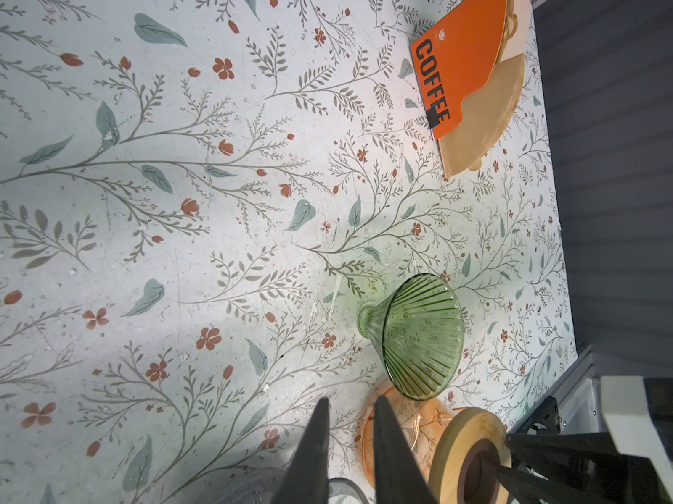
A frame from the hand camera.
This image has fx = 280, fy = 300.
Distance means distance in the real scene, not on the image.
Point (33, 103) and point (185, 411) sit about 20.6 cm from each other.
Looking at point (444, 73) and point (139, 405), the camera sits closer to point (139, 405).
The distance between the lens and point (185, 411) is 21.1 cm.
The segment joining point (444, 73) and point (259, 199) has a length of 25.5 cm.
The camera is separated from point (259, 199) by 24.5 cm.
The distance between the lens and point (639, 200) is 49.8 cm.
